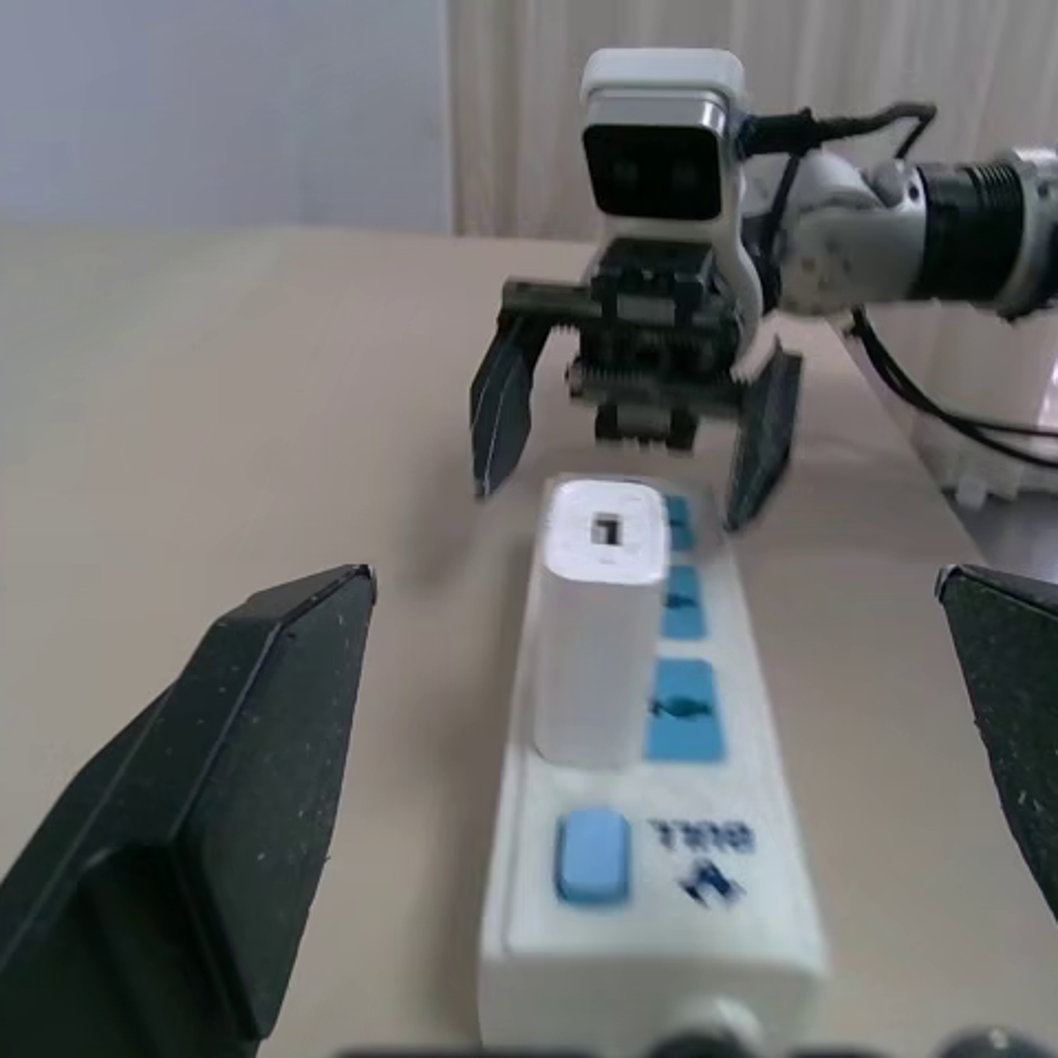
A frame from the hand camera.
Determine the 3D coordinates of the blue rocker switch in the camera frame, defined as x right, y down, z forward, and express them in cm.
0.4, 5.7, 16.2
From the gripper camera's point of view, where exactly is the power strip? Please answer with x, y, z in cm using the axes x right, y down, z forward.
1.4, 6.8, 15.2
